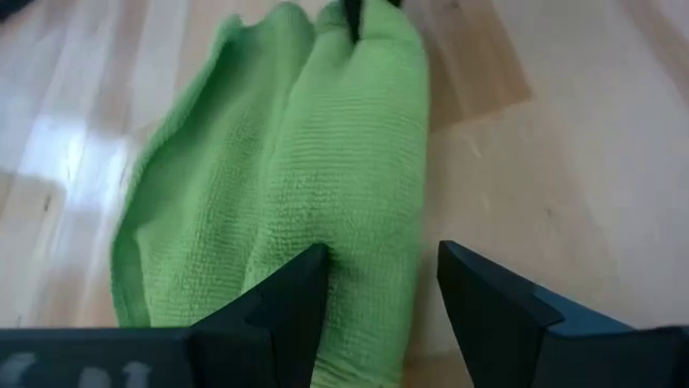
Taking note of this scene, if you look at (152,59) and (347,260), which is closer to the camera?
(347,260)

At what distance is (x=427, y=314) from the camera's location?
107 millimetres

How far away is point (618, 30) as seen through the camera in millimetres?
103

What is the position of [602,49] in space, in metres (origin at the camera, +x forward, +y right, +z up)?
(0.104, 0.077, 0.045)

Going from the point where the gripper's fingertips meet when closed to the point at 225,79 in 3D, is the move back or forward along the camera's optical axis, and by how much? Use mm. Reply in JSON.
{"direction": "forward", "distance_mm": 50}

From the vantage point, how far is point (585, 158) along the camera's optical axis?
96 millimetres

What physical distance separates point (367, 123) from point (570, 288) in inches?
2.89

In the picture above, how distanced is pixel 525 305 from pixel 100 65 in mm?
305

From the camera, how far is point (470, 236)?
103mm

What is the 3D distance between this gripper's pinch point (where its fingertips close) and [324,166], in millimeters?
34

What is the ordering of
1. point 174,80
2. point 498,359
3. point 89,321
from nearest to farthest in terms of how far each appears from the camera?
point 498,359 < point 89,321 < point 174,80

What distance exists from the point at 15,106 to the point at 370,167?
13.87 inches

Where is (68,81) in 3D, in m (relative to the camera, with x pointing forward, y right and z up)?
(0.265, -0.215, 0.089)

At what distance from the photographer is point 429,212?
114 millimetres

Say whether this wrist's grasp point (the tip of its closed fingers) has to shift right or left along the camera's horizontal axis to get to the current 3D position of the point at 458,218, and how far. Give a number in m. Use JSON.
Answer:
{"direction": "right", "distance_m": 0.024}

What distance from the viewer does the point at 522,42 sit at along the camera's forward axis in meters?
0.117

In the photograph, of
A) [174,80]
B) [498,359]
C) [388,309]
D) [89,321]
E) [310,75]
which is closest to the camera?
[498,359]

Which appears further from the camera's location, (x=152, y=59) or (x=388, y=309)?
(x=152, y=59)

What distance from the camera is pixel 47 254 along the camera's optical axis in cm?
19.5

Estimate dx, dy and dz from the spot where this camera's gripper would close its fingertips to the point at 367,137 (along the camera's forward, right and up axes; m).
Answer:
(0.003, -0.004, 0.038)

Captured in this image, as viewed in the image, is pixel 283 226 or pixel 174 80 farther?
pixel 174 80

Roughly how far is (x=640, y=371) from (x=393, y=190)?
0.074 meters

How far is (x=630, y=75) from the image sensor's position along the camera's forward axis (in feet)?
0.321

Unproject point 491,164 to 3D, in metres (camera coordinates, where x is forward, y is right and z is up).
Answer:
(0.107, 0.044, 0.010)

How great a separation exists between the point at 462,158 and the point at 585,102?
0.038m

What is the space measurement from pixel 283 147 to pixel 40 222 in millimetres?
194

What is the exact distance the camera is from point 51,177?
0.738ft
